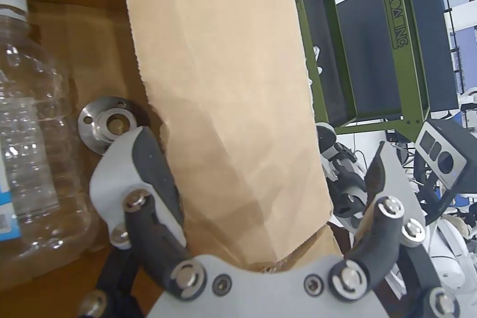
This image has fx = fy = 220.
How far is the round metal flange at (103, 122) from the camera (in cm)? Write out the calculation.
Real size ≈ 5.3 cm
Endpoints: (81, 140), (130, 101)
Size in pixels = √((130 - 81)² + (140 - 101)²) = 63 px
Distance from the camera = focal length × real size / size in pixels = 220 × 5.3 / 63 = 18.5 cm
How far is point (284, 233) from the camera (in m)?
0.142
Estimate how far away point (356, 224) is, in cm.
20.9
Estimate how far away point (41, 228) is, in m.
0.152
